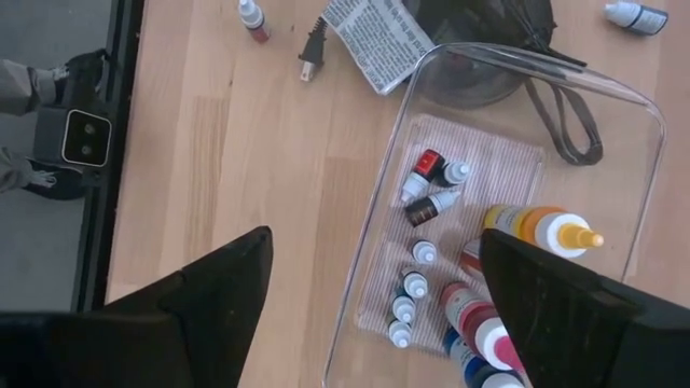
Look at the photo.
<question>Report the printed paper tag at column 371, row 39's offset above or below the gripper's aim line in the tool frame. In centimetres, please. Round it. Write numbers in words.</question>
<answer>up seven centimetres</answer>
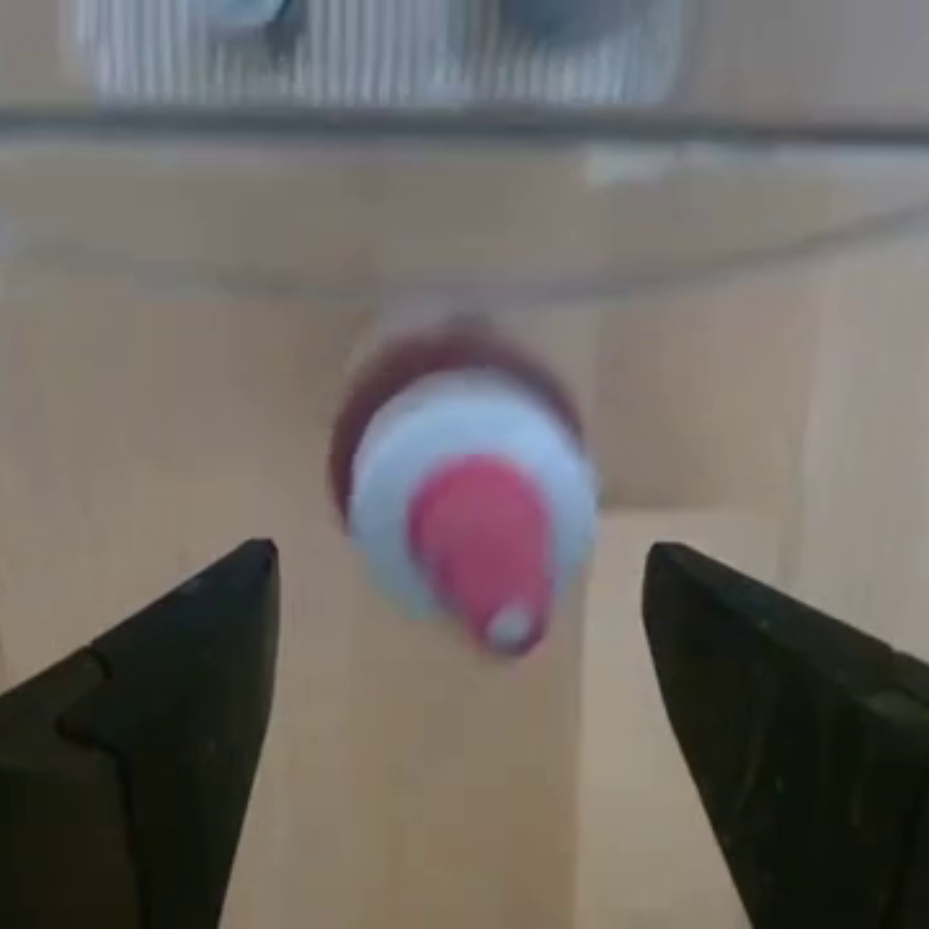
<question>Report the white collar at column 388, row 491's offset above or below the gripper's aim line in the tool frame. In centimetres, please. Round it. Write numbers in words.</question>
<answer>up two centimetres</answer>
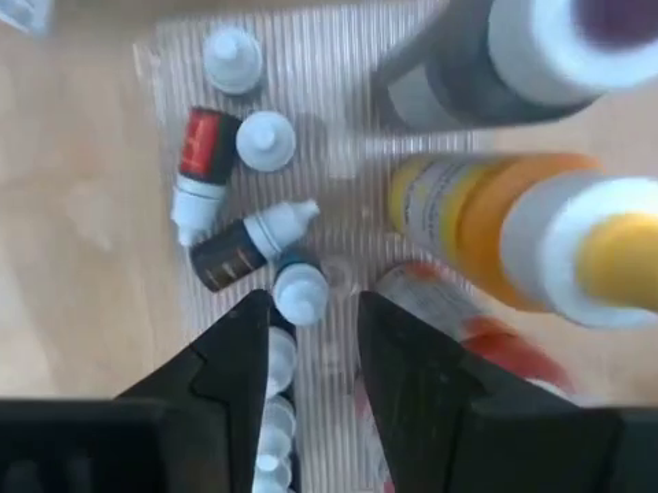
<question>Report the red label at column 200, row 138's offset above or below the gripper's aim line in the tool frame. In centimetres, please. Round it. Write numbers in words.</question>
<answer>up four centimetres</answer>
